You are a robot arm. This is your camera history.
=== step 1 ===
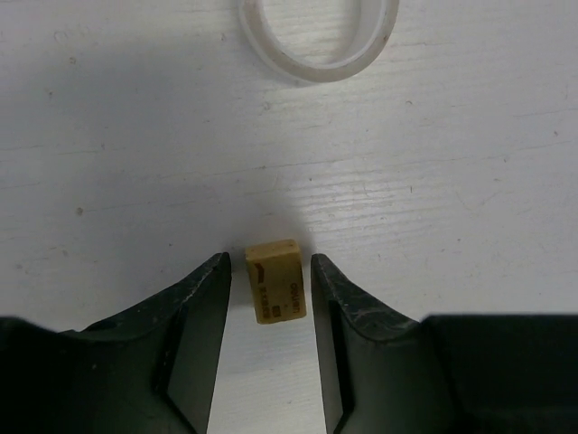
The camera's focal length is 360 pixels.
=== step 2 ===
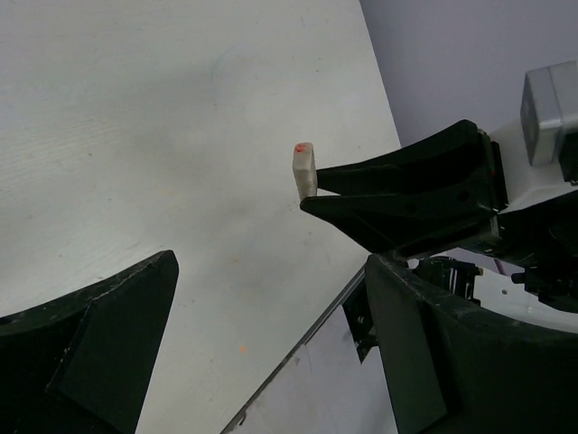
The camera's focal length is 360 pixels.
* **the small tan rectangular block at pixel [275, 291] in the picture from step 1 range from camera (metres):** 0.144
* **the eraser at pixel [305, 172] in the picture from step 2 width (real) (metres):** 0.016
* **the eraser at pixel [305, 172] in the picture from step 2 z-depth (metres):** 0.236
